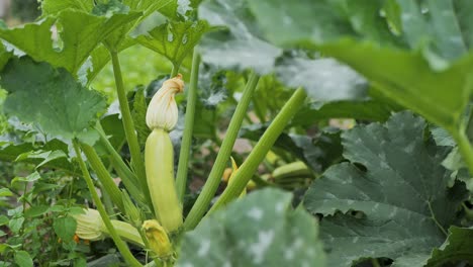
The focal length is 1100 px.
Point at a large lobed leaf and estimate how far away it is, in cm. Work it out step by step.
Location: (174, 38)
Endpoints: (142, 45), (209, 28)
Span in pixels = √((209 - 142)² + (45 - 28)²) = 69 px
Actual span ≈ 11.3 cm
Depth = focal length × actual span / span in pixels = 1100 × 11.3 / 69 = 180.1 cm
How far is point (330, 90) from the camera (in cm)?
132.4
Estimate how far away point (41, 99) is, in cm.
155.7
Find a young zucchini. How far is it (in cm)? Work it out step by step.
Location: (163, 154)
Endpoints: (165, 81), (169, 231)
Span in pixels = √((169 - 165)² + (231 - 81)²) = 150 px
Actual span ≈ 22.6 cm
Depth = focal length × actual span / span in pixels = 1100 × 22.6 / 150 = 165.7 cm
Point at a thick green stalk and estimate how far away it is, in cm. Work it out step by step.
Location: (222, 156)
Endpoints: (190, 229), (257, 75)
Span in pixels = √((257 - 190)² + (229 - 75)²) = 168 px
Actual span ≈ 25.9 cm
Depth = focal length × actual span / span in pixels = 1100 × 25.9 / 168 = 169.6 cm
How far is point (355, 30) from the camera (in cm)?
134.2
